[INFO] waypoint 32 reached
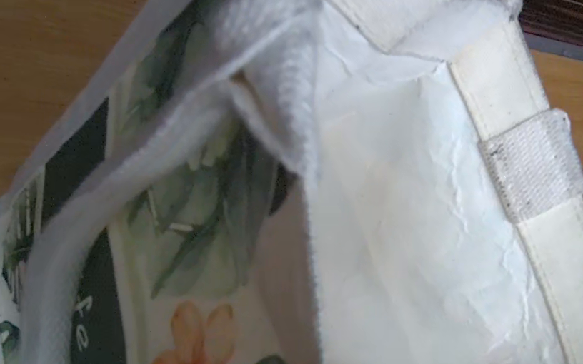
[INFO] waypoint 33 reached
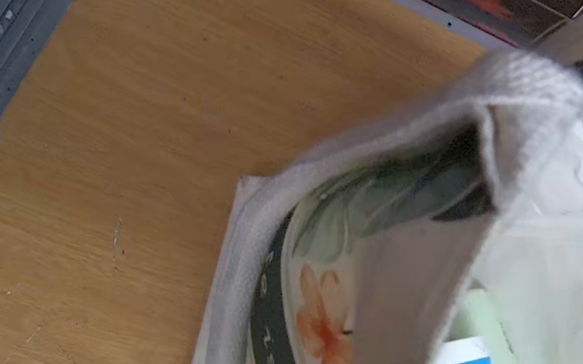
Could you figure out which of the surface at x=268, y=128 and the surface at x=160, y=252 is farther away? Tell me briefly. The surface at x=268, y=128, I'd say.
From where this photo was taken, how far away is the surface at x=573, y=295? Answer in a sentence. It's roughly 216 mm from the lens.
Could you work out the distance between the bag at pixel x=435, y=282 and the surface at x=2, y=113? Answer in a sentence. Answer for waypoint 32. That's roughly 329 mm.
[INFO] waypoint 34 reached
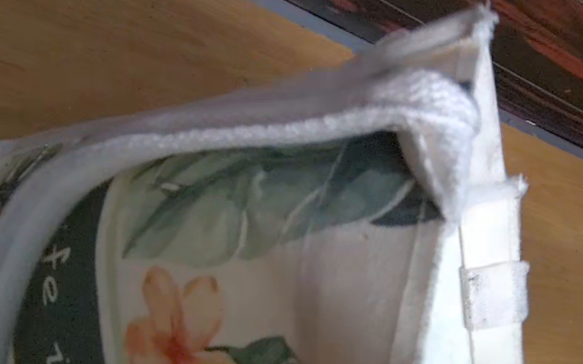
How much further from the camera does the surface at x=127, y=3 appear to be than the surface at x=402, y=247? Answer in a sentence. The surface at x=127, y=3 is farther by 349 mm.
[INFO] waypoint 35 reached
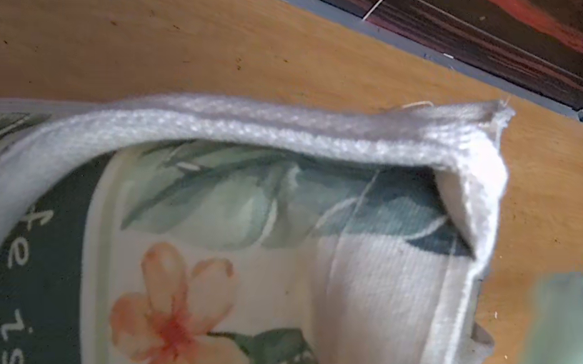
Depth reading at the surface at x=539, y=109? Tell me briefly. About 761 mm from the camera.
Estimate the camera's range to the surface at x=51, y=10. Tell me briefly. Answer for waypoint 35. Approximately 398 mm.
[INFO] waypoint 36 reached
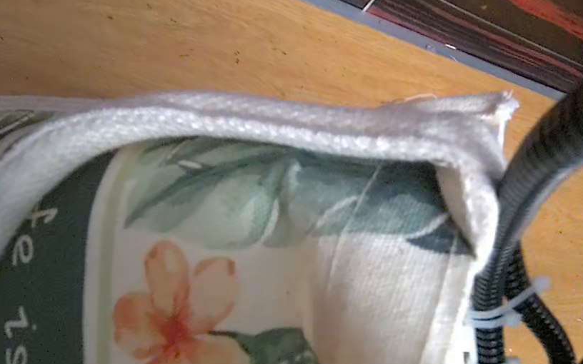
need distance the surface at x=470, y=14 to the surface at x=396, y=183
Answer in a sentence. The distance is about 598 mm.
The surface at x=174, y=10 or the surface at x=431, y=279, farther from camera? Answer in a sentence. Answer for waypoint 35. That's the surface at x=174, y=10.
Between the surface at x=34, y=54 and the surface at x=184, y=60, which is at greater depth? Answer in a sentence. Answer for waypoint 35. That would be the surface at x=184, y=60.
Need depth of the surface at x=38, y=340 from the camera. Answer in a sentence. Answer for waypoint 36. Its depth is about 143 mm.
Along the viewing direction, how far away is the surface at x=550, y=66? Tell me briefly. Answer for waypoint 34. Roughly 589 mm from the viewpoint.
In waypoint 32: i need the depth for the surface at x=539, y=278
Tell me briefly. Maybe 194 mm.
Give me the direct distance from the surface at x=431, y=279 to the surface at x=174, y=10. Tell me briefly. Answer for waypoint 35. Just about 414 mm.
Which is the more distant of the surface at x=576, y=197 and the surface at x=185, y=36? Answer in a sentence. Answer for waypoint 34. That's the surface at x=576, y=197.
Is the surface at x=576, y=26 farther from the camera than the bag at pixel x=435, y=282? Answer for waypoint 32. yes
